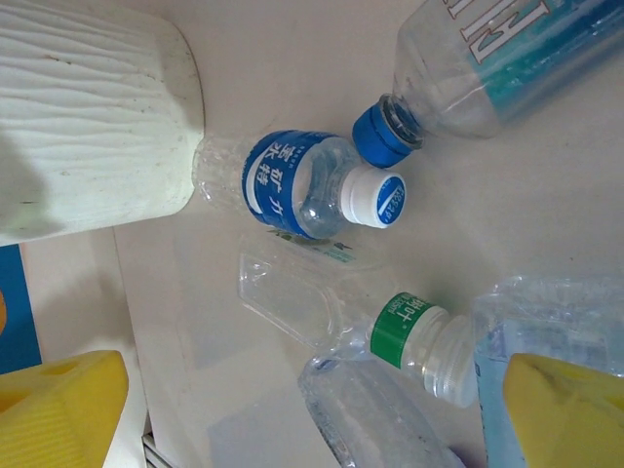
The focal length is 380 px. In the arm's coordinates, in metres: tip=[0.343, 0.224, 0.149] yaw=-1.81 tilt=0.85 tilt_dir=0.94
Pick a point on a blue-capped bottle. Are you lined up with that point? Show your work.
Blue-capped bottle: pixel (306, 184)
Where the gripper would land, going straight down: (516, 269)
Gap right in the picture ≈ -0.091 m
Gap up in the picture ≈ 0.040 m
Picture right, in the arm's axes = (cos(yaw), sin(yaw)) = (cos(-1.81), sin(-1.81)) = (-0.237, -0.972)
Picture up, in the arm's axes = (-sin(yaw), cos(yaw)) = (0.972, -0.237)
Move = gap right × picture right + gap up × picture up = -0.091 × (-0.237, -0.972) + 0.040 × (0.972, -0.237) = (0.060, 0.079) m
New position = tip + move = (0.343, 0.224) + (0.060, 0.079) = (0.403, 0.303) m
Length of the move = √(0.060² + 0.079²) = 0.099 m
Lined up (within 0.02 m)? 0.099 ≥ 0.02, so no
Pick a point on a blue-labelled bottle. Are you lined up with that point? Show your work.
Blue-labelled bottle: pixel (480, 62)
Where the gripper would land, going straight down: (516, 269)
Gap right in the picture ≈ 0.000 m
Gap up in the picture ≈ 0.086 m
Picture right, in the arm's axes = (cos(yaw), sin(yaw)) = (cos(-1.81), sin(-1.81)) = (-0.237, -0.972)
Picture up, in the arm's axes = (-sin(yaw), cos(yaw)) = (0.972, -0.237)
Move = gap right × picture right + gap up × picture up = 0.000 × (-0.237, -0.972) + 0.086 × (0.972, -0.237) = (0.084, -0.020) m
New position = tip + move = (0.343, 0.224) + (0.084, -0.020) = (0.427, 0.204) m
Length of the move = √(0.084² + (-0.020)²) = 0.086 m
Lined up (within 0.02 m)? 0.086 ≥ 0.02, so no
